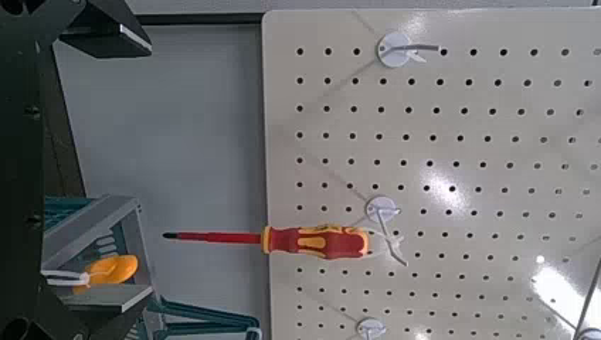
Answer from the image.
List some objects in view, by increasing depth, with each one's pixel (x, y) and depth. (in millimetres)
orange handled tool: [326, 241], 282 mm
white pegboard hook: [394, 48], 304 mm
white pegboard: [482, 126], 323 mm
white pegboard hook: [380, 210], 355 mm

